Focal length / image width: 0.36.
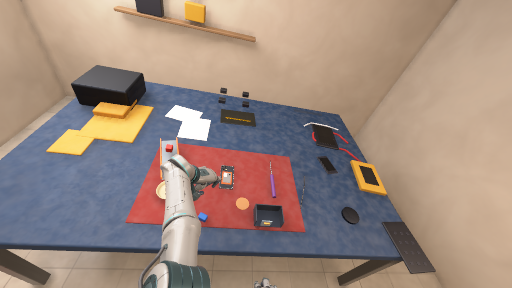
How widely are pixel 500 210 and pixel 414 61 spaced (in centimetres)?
166.1

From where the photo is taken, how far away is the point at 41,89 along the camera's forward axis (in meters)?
2.085

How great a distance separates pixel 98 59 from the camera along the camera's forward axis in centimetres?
214.8

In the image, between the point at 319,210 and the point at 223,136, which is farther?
the point at 223,136

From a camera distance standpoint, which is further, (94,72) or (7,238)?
(94,72)

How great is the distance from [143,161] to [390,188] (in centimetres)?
261.1

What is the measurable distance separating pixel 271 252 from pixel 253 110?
113.3cm

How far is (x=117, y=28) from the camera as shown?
1.952 m

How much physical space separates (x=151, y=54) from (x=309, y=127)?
1858mm

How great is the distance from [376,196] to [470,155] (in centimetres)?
110.0

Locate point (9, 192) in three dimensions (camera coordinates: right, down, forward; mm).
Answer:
(-1058, 208, 840)

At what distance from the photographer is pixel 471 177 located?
5.309 ft

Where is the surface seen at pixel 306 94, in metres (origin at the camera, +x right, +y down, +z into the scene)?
(0.657, -0.644, 2.545)

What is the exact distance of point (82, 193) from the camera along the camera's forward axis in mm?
901

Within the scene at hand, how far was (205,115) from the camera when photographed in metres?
1.510

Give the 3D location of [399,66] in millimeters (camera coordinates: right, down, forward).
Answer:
(1711, -924, 2333)

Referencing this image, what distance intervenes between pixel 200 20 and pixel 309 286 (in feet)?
8.077

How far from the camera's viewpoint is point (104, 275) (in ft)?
4.238

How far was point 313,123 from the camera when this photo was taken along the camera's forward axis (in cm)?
173.8

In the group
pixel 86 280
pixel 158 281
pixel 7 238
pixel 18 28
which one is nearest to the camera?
pixel 158 281

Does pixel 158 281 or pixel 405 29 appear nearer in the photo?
pixel 158 281

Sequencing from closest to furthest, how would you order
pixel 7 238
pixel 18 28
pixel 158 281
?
1. pixel 158 281
2. pixel 7 238
3. pixel 18 28

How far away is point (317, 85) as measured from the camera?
96.95 inches
